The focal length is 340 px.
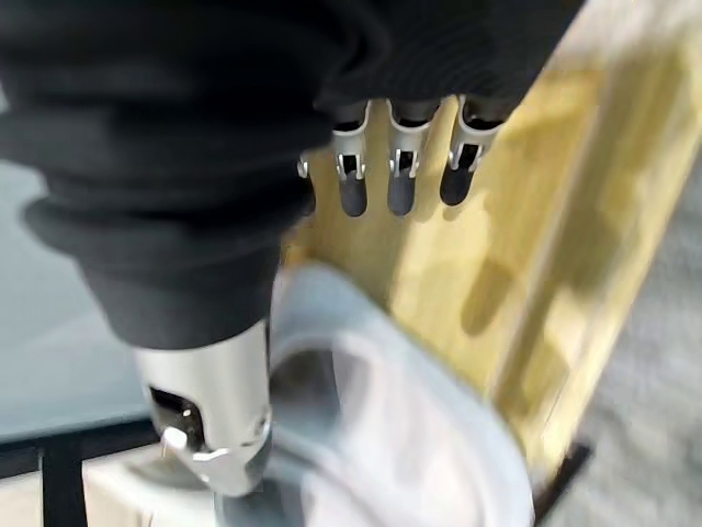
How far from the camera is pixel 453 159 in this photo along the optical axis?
13.5cm

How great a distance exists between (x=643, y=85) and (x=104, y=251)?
220 mm

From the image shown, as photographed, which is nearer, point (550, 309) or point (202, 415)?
point (202, 415)

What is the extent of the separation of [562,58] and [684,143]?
7.6 centimetres

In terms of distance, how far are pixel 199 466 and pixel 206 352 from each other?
0.035 m

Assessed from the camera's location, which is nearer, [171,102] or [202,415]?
[171,102]

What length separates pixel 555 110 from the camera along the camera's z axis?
173 mm

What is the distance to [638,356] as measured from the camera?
473 mm

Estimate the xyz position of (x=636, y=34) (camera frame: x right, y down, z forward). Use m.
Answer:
(0.129, -0.106, 0.145)

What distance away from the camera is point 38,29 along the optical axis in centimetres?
3.5

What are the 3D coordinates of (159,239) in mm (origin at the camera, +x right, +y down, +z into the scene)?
(-24, -6, 47)

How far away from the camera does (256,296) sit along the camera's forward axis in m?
0.062

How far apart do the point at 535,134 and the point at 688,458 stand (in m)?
0.522

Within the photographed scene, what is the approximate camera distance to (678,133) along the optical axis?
16.6 cm

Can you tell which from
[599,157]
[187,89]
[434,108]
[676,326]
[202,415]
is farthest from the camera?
[676,326]

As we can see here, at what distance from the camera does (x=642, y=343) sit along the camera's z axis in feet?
1.548

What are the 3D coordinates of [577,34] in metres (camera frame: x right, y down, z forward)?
(0.112, -0.115, 0.159)

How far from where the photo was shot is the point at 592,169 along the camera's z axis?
169 mm

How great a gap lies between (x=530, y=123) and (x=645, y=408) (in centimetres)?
49.6

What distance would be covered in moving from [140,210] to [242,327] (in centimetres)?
2.6

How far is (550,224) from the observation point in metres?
0.179

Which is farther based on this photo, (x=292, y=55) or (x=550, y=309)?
(x=550, y=309)

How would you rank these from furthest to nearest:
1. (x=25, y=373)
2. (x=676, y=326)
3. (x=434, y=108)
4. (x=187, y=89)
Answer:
(x=676, y=326) > (x=25, y=373) > (x=434, y=108) > (x=187, y=89)
